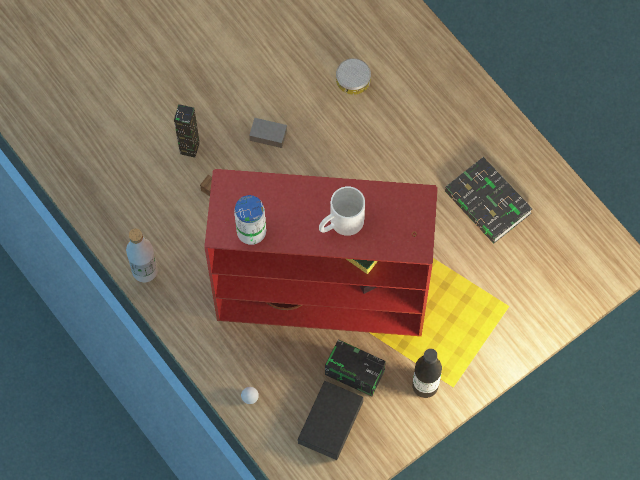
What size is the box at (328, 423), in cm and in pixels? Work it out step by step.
True size ~ 15.5 cm
Edges: (316, 451), (344, 389)
Size in the image = sqrt((344 - 316)**2 + (451 - 389)**2) = 68 px
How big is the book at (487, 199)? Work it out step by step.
True size ~ 17.8 cm
Edges: (463, 173), (513, 227)
Size in the image = sqrt((513 - 463)**2 + (227 - 173)**2) = 74 px
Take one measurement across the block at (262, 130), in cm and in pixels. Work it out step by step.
True size ~ 8.2 cm
Edges: (251, 128), (284, 136)
Size in the image = sqrt((284 - 251)**2 + (136 - 128)**2) = 34 px
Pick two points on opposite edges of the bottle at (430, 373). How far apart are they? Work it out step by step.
True size ~ 5.7 cm
Edges: (414, 370), (440, 375)
Size in the image = sqrt((440 - 414)**2 + (375 - 370)**2) = 26 px
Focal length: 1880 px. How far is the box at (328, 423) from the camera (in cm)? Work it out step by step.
Distance = focal length * true size / size in the image = 1880 * 15.5 / 68 = 428.5 cm
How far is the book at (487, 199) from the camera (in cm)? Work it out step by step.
Distance = focal length * true size / size in the image = 1880 * 17.8 / 74 = 452.2 cm
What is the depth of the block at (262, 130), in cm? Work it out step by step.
Distance = focal length * true size / size in the image = 1880 * 8.2 / 34 = 453.4 cm
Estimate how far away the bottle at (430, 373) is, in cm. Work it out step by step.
Distance = focal length * true size / size in the image = 1880 * 5.7 / 26 = 412.2 cm
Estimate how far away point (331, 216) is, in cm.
382.5
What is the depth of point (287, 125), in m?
4.524
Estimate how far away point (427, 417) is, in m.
4.263
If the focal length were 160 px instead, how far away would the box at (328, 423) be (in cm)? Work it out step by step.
Distance = focal length * true size / size in the image = 160 * 15.5 / 68 = 36.5 cm
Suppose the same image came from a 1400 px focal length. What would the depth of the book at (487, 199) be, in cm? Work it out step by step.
Distance = focal length * true size / size in the image = 1400 * 17.8 / 74 = 336.8 cm
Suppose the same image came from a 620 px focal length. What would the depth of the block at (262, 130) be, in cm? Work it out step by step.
Distance = focal length * true size / size in the image = 620 * 8.2 / 34 = 149.5 cm
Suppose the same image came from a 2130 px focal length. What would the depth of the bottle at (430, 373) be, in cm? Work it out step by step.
Distance = focal length * true size / size in the image = 2130 * 5.7 / 26 = 467.0 cm
